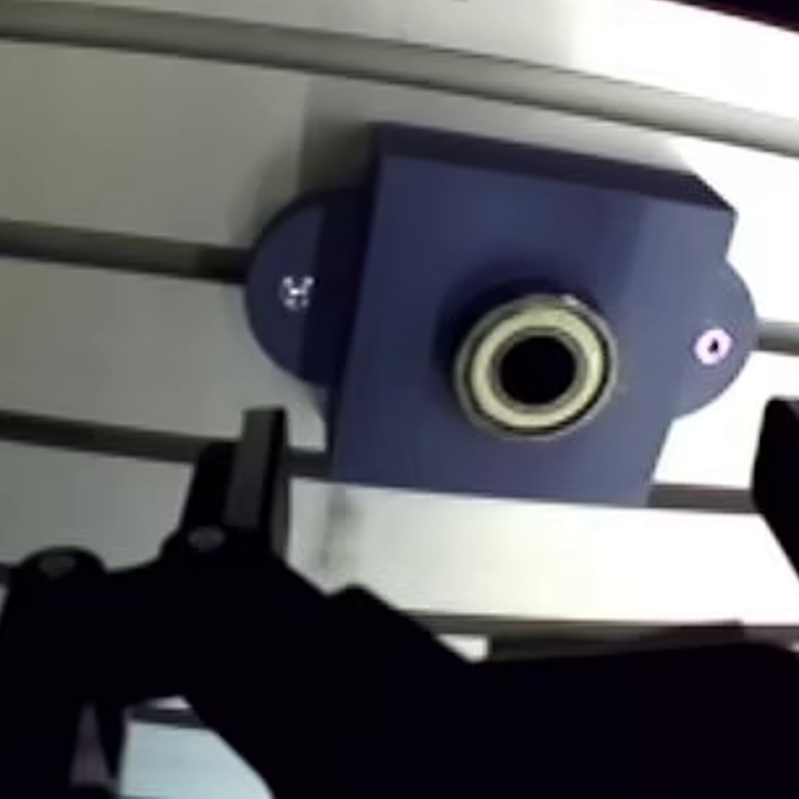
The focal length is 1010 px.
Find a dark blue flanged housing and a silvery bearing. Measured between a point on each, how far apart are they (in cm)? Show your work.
Dark blue flanged housing: pixel (399, 286), depth: about 19.8 cm
Silvery bearing: pixel (538, 368), depth: about 20.4 cm
Offset across the image: about 3.3 cm
Depth offset = 20.4 - 19.8 = 0.6 cm
Total distance = sqrt(offset across the image^2 + depth offset^2) = sqrt(3.3^2 + 0.6^2) = 3.4 cm
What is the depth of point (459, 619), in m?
0.273
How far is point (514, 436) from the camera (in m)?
0.207
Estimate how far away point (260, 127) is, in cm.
20.9
